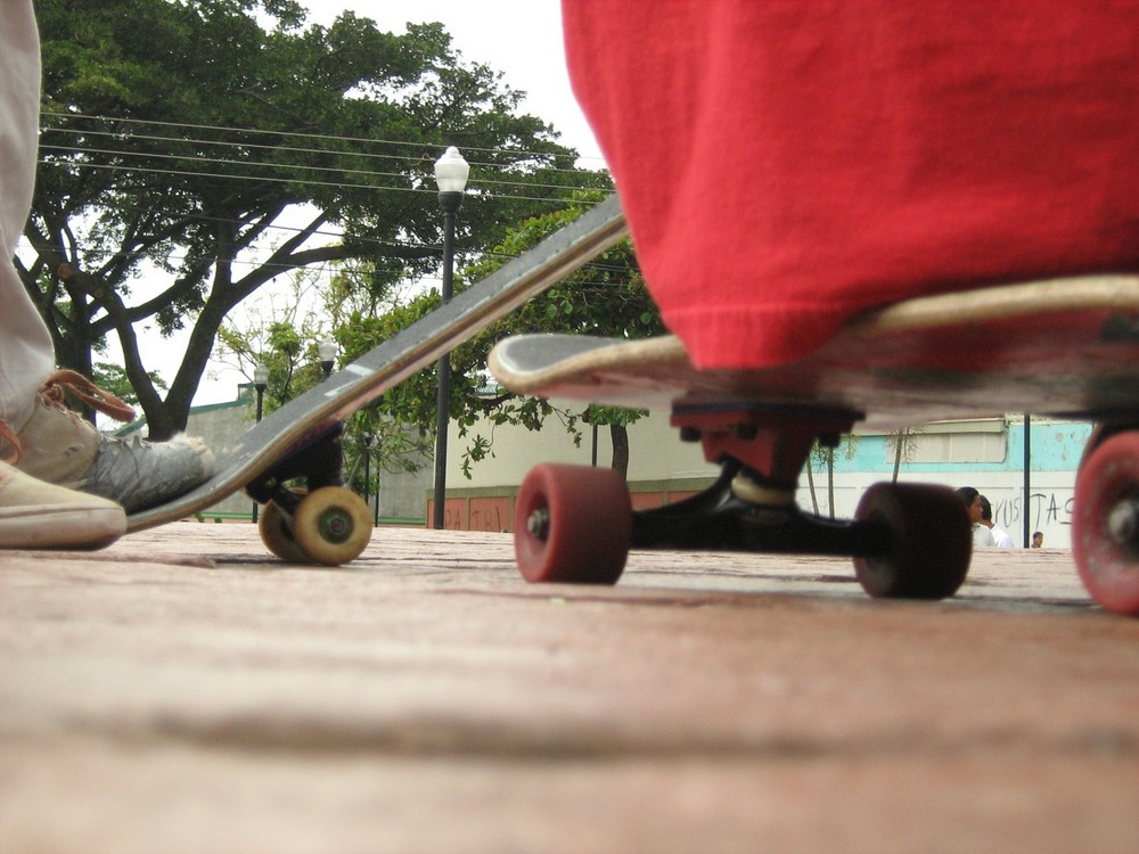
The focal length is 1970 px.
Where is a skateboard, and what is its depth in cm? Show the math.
Pixel: (355, 387)
Opposite edges: (130, 531), (615, 196)
Size in the image = √((615 − 130)² + (531 − 196)²) = 589 px
Real size ≈ 62.0 cm
Depth = focal length × real size ÷ size in the image = 1970 × 62.0 ÷ 589 = 207.4 cm
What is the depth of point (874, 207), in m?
1.732
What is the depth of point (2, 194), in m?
2.096
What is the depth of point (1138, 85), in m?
1.712
